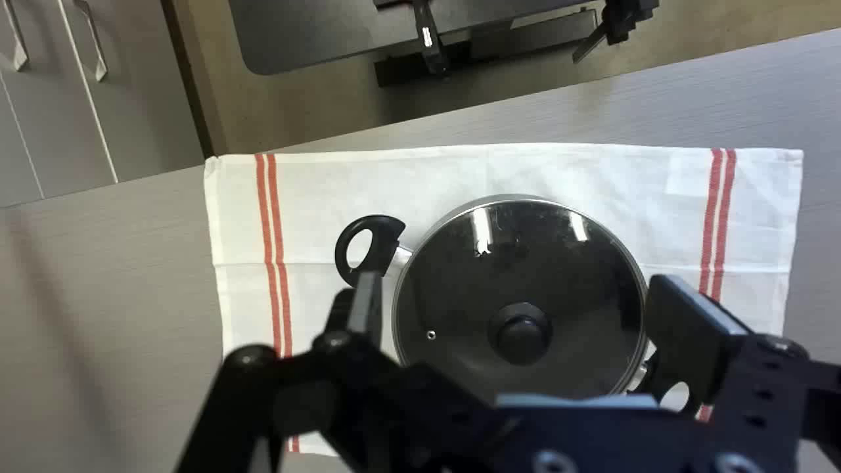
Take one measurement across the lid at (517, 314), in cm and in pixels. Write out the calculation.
Real size ≈ 20.5 cm
Endpoints: (516, 195), (519, 393)
Size in the image = √((519 − 516)² + (393 − 195)²) = 198 px
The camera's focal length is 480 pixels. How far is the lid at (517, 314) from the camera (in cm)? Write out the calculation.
Distance = focal length × real size ÷ size in the image = 480 × 20.5 ÷ 198 = 49.7 cm
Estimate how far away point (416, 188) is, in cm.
57.6
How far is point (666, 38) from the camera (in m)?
1.277
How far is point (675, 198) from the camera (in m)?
0.537
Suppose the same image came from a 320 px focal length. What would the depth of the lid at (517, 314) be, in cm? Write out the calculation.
Distance = focal length × real size ÷ size in the image = 320 × 20.5 ÷ 198 = 33.1 cm
